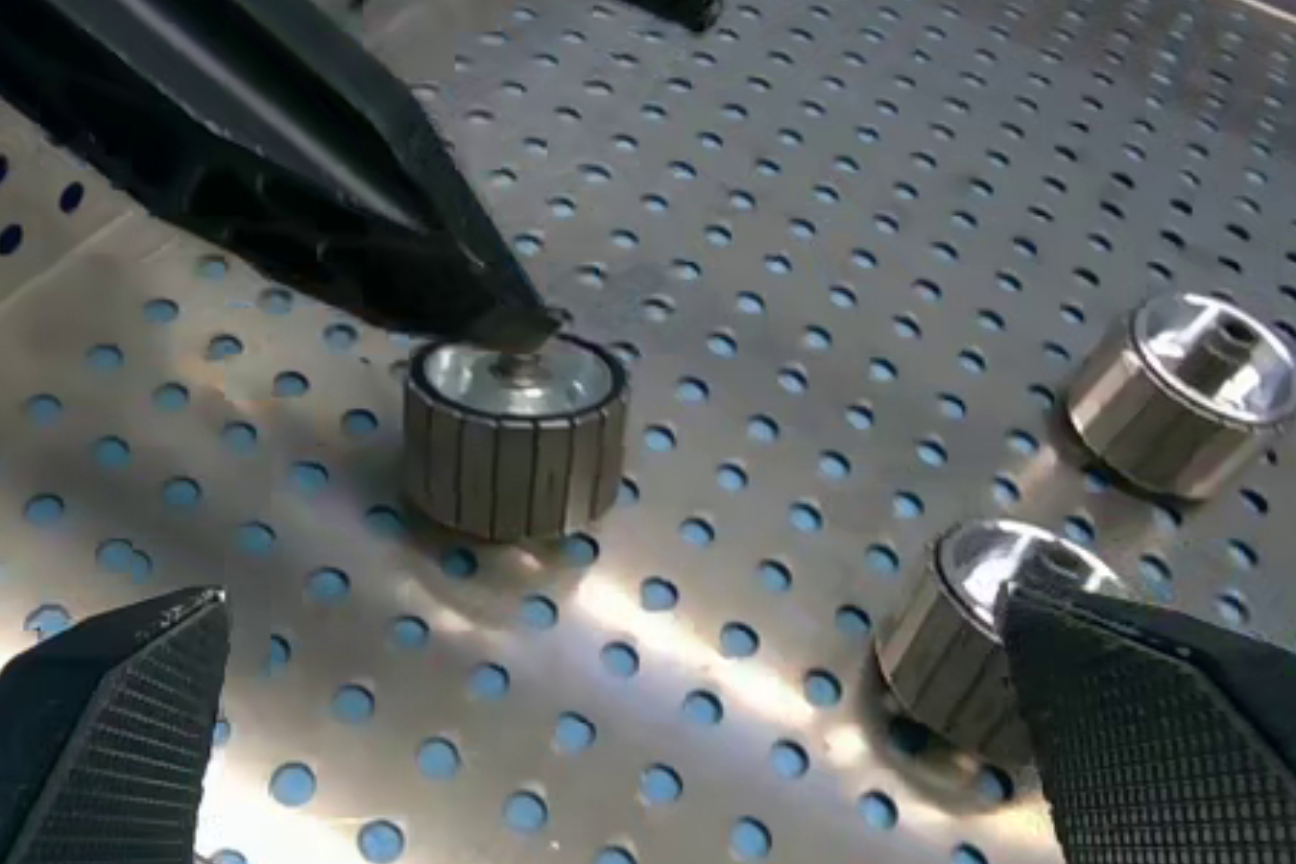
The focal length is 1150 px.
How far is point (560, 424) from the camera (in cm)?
17.7
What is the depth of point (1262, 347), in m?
0.230
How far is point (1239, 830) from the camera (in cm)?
7.1
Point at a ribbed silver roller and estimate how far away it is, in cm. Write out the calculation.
Position in the image: (511, 433)
Endpoints: (407, 439), (623, 439)
Apparent size = 623 - 407 = 216 px
Actual size ≈ 3.5 cm
Distance = focal length · actual size / apparent size = 1150 · 3.5 / 216 = 18.6 cm
